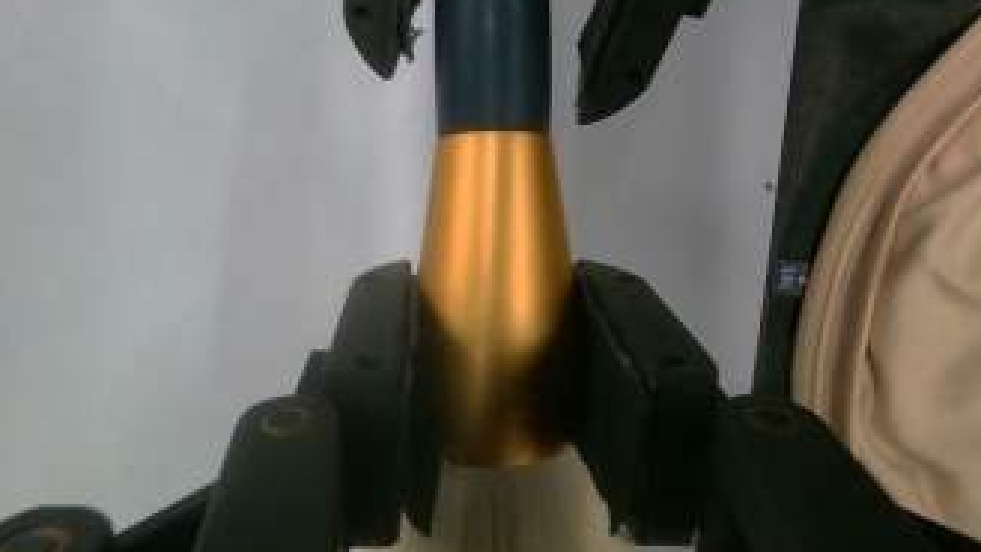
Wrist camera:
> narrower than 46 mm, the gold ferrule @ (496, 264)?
yes
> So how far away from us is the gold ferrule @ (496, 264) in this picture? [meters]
Looking through the camera, the gold ferrule @ (496, 264) is about 0.08 m away.
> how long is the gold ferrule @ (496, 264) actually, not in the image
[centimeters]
The estimated length of the gold ferrule @ (496, 264) is 4 cm.
